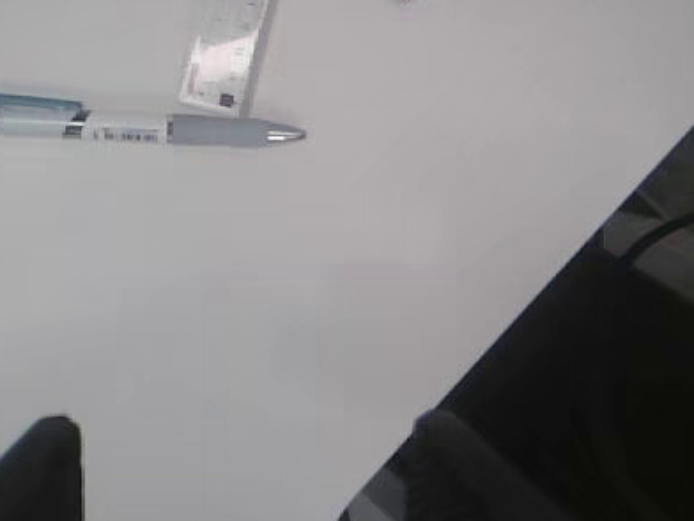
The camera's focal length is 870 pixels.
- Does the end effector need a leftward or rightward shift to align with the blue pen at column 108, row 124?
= left
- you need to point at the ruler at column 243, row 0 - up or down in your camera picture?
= up
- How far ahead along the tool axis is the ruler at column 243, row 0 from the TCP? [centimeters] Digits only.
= 25.6
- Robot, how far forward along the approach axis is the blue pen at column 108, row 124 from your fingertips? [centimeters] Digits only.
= 23.2
